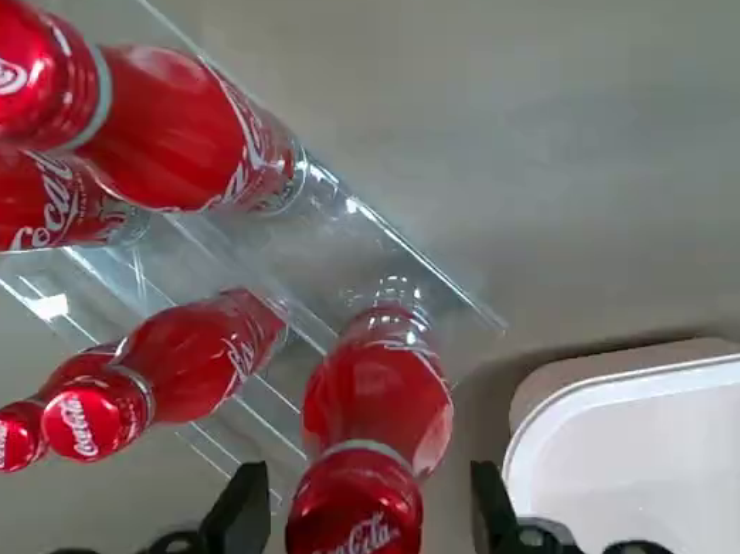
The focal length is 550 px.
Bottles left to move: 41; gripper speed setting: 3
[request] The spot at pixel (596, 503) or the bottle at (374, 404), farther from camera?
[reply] spot at pixel (596, 503)
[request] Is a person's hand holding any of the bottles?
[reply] No, there is no person's hand in view.
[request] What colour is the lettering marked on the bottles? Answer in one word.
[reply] White
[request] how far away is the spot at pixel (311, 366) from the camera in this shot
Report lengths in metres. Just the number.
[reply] 0.450
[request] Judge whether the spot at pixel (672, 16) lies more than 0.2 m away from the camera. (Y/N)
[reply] Y
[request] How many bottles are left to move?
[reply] There are 41 bottles left to move.
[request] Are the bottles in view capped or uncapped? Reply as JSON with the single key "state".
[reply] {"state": "capped"}
